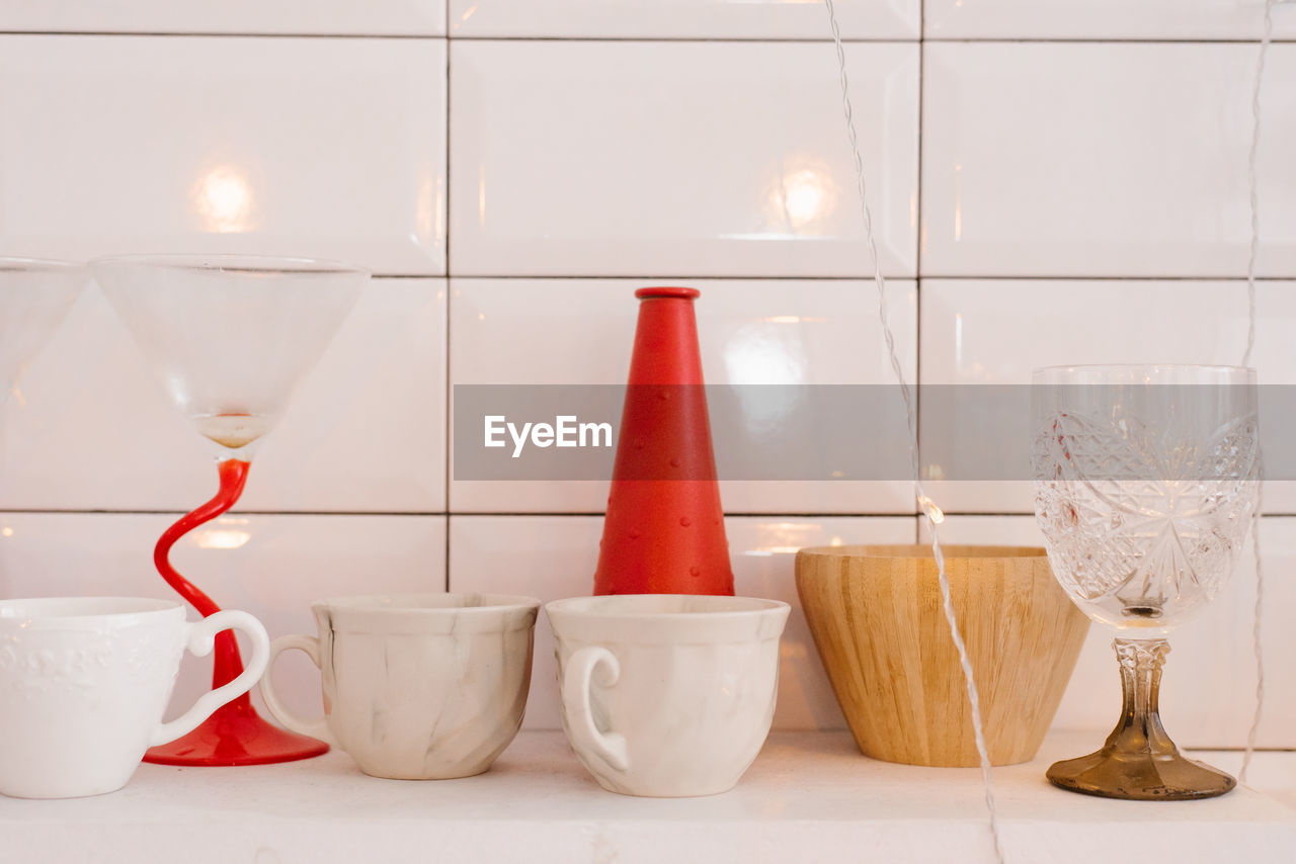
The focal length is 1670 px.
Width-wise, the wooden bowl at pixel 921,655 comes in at 11 cm.
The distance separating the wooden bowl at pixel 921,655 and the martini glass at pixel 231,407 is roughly 29 cm.
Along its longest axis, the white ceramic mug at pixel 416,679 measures 10 cm.
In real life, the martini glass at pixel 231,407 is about 20 cm long.
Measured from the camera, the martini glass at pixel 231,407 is 67 cm away.
